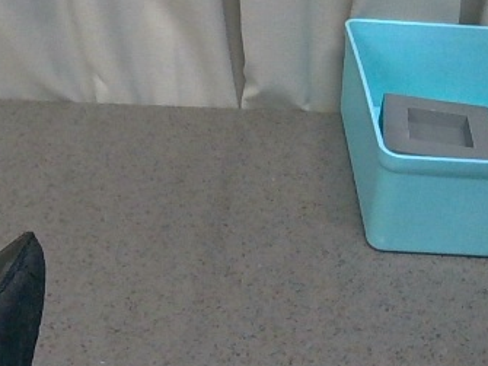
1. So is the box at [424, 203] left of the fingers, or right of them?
right
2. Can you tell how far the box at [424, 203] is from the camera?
430 mm
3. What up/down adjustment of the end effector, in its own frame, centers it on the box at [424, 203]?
down 189 mm
